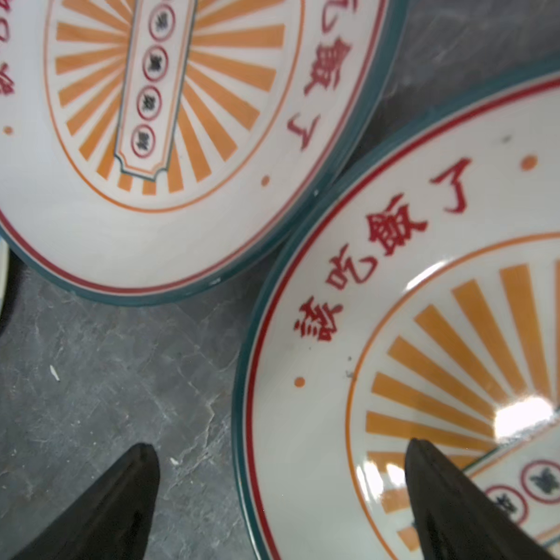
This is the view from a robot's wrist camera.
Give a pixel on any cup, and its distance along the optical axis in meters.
Not visible.
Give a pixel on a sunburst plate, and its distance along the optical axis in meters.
x=545, y=160, 0.09 m
